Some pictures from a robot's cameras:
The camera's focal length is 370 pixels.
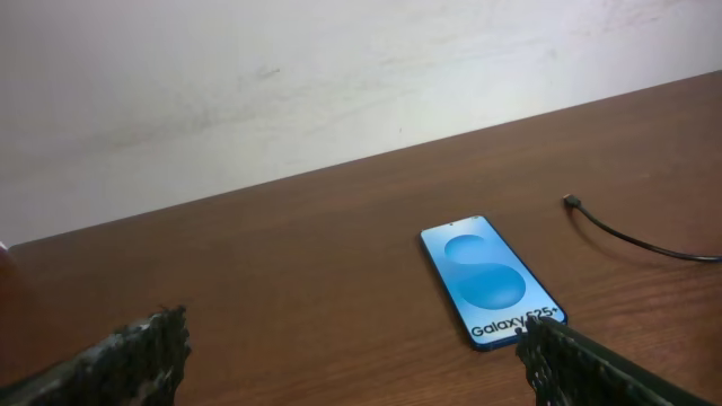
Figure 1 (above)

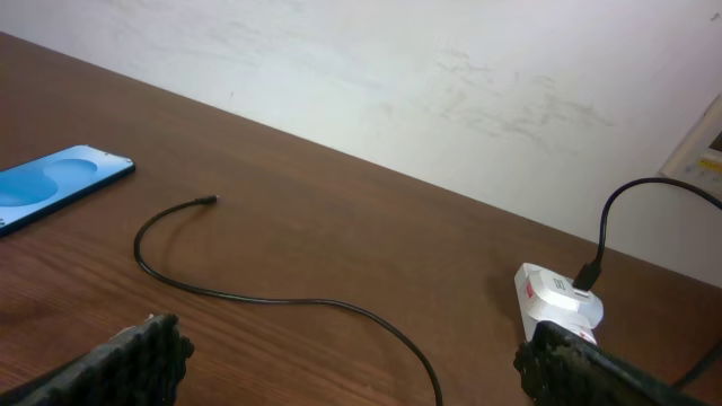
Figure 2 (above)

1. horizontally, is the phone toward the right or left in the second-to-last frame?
right
